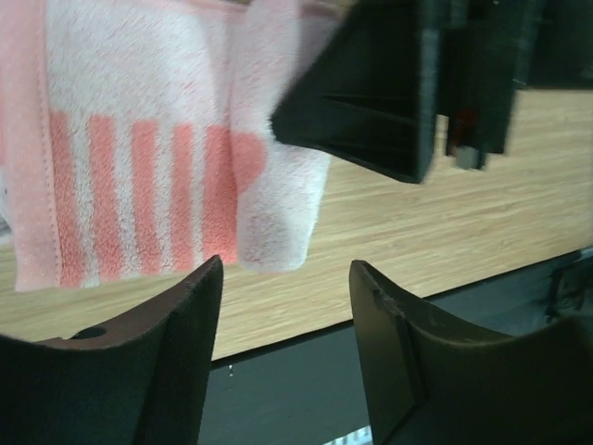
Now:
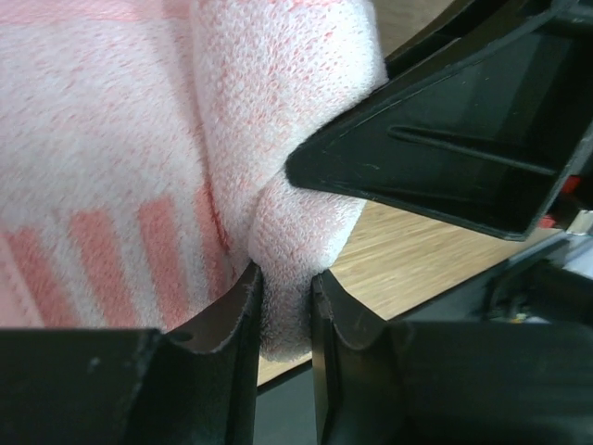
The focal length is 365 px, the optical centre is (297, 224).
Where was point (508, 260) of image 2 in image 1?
[577, 253]
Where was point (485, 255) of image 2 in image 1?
[544, 244]
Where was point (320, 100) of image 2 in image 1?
moved
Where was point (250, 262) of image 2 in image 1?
moved
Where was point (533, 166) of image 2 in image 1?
moved
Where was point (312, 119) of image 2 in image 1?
moved
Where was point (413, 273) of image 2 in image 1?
[457, 253]
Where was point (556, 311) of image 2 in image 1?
out of view
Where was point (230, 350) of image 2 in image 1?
on the gripper
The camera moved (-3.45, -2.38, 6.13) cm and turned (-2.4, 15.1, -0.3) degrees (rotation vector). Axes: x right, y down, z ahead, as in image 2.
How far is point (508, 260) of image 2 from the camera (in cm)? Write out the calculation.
In image 1: (577, 253)
Lens distortion: small
Corrected for the turn = (577, 253) rotated by (2.4, -15.1, 0.3) degrees = (447, 236)
Parallax in x = 447 − 508 = -61 px
Pixels from centre = 447 − 297 = 150 px
Depth = (focal length × move right − pixels from centre × move ahead) ÷ parallax = (365 × (-3.45) − 150 × 6.13) ÷ (-61) = (-1259.25 − 919.5) ÷ (-61) = -2178.75 ÷ (-61) = 35.7 cm
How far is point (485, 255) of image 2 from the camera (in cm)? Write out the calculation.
In image 1: (544, 244)
Lens distortion: small
Corrected for the turn = (544, 244) rotated by (2.4, -15.1, 0.3) degrees = (422, 228)
Parallax in x = 422 − 485 = -63 px
Pixels from centre = 422 − 297 = 125 px
Depth = (focal length × move right − pixels from centre × move ahead) ÷ parallax = (365 × (-3.45) − 125 × 6.13) ÷ (-63) = (-1259.25 − 766.25) ÷ (-63) = -2025.5 ÷ (-63) = 32.2 cm
